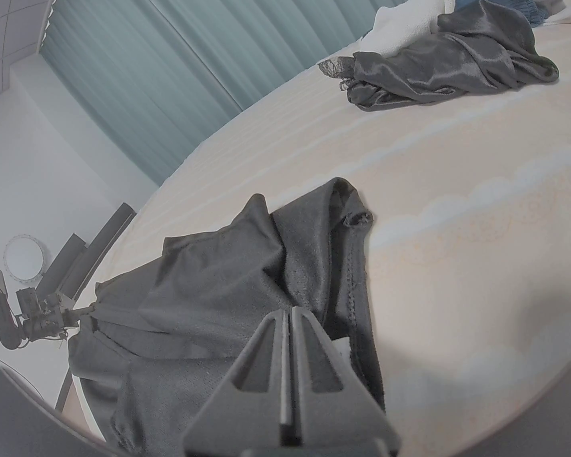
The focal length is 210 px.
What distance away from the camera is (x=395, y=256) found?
98mm

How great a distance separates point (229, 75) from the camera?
1.224 metres

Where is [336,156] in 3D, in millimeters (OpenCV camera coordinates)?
(50, -68, 188)

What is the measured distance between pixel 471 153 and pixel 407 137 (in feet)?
0.183

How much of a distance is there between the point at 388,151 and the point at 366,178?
0.032 m

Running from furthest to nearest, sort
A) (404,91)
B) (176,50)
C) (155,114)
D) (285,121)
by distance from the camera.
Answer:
(155,114) > (176,50) > (285,121) > (404,91)

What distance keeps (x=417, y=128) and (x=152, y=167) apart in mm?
2659

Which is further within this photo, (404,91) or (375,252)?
(404,91)

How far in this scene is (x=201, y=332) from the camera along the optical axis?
0.433 ft

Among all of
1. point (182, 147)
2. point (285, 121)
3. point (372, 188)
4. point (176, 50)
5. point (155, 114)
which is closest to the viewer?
point (372, 188)

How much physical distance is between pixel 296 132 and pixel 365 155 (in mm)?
169

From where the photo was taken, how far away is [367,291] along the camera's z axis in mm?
96

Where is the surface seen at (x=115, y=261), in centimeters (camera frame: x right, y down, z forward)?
(-55.6, 12.3, 56.6)

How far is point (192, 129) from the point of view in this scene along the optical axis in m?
1.630

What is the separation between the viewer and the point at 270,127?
1.378ft

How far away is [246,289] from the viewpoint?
12.7cm

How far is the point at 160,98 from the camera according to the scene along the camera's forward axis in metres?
1.408

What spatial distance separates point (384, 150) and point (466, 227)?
0.310 ft

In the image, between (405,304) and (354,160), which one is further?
(354,160)

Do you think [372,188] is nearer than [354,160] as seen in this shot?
Yes

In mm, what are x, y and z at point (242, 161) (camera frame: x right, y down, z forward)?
(-80, -123, 367)

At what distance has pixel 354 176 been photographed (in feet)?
0.506

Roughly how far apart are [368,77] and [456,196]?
0.175m
